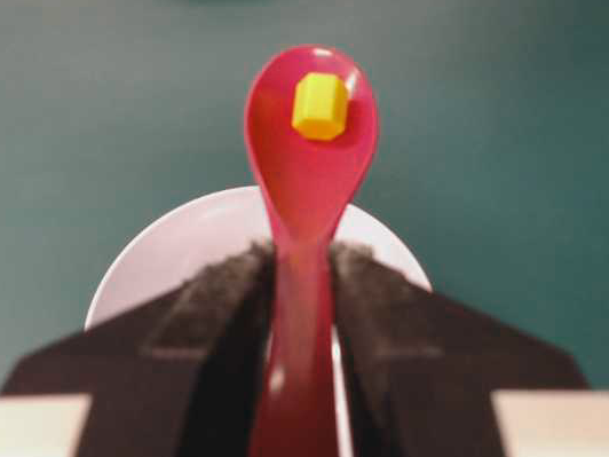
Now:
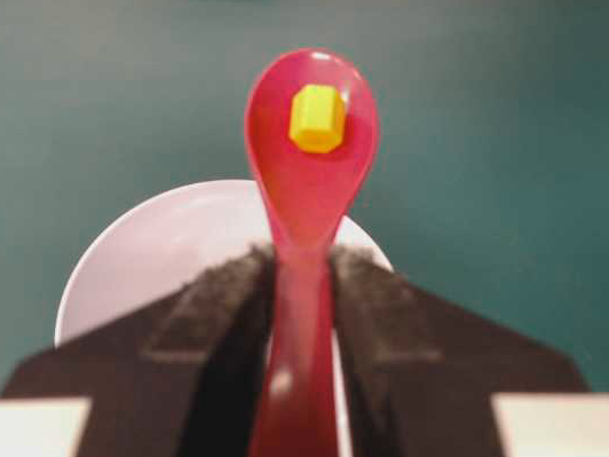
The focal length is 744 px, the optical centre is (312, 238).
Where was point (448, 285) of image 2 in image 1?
[474, 269]
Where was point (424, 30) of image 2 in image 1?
[426, 10]
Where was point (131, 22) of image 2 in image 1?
[130, 38]
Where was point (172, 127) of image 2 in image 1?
[180, 139]
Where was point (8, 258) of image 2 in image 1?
[30, 287]
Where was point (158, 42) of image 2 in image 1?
[159, 56]
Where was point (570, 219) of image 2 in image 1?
[596, 187]
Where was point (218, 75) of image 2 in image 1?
[221, 81]
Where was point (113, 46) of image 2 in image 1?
[115, 64]
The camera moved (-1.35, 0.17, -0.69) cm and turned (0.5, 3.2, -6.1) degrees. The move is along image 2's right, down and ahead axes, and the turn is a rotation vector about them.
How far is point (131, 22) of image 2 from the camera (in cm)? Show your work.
Same point in image 1: (130, 38)
Lens distortion: small
Without the rotation = (130, 38) rotated by (-0.5, -3.2, 6.1) degrees = (108, 21)
Disparity in x = 108 − 131 = -23 px
Pixels from centre = 108 − 312 = -204 px
Depth = (focal length × move right − pixels from centre × move ahead) / disparity = (744 × (-1.35) − (-204) × (-0.69)) / (-23) = (-1004.4 − 140.76) / (-23) = -1145.16 / (-23) = 49.8 cm
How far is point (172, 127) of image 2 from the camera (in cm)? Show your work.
Same point in image 1: (180, 139)
Lens distortion: small
Without the rotation = (180, 139) rotated by (-0.5, -3.2, 6.1) degrees = (148, 129)
Disparity in x = 148 − 172 = -24 px
Pixels from centre = 148 − 312 = -164 px
Depth = (focal length × move right − pixels from centre × move ahead) / disparity = (744 × (-1.35) − (-164) × (-0.69)) / (-24) = (-1004.4 − 113.16) / (-24) = -1117.56 / (-24) = 46.6 cm
